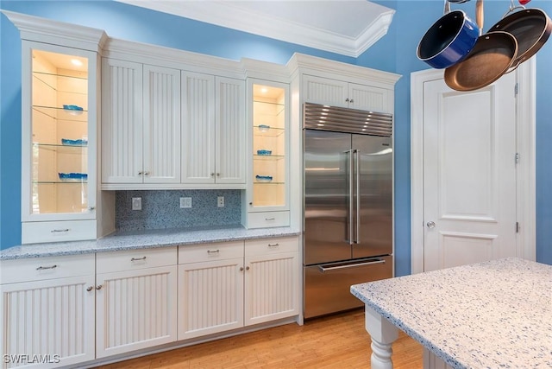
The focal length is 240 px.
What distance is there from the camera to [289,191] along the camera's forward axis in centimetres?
238

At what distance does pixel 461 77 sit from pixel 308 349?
2087 mm

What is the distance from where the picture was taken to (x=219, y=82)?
223 cm

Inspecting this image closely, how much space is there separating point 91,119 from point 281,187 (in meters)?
1.69

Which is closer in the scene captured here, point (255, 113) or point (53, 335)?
point (53, 335)

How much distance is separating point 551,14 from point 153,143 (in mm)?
3321

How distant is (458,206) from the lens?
223cm

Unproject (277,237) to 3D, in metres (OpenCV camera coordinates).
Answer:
(0.01, 0.48, 2.13)

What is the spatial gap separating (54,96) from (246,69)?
1.58 meters

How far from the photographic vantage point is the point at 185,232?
2137mm

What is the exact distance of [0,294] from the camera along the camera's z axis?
1489 millimetres

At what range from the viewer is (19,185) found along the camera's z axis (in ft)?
6.43

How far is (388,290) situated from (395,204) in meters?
1.76

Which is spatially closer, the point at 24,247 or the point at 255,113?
the point at 24,247

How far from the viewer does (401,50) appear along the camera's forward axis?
2561 mm

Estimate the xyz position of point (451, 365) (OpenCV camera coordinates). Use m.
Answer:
(0.46, 0.47, 0.62)

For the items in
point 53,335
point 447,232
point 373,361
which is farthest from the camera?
point 447,232

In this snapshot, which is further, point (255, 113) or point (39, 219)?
point (255, 113)

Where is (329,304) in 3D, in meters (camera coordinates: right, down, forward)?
(0.52, 1.17, 2.30)

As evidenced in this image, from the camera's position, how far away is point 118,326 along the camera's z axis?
1708 mm

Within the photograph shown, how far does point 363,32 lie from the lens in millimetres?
2973

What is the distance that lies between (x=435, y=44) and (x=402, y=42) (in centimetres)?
190

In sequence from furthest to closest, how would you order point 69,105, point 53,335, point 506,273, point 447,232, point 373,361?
point 447,232 > point 69,105 > point 53,335 > point 506,273 > point 373,361
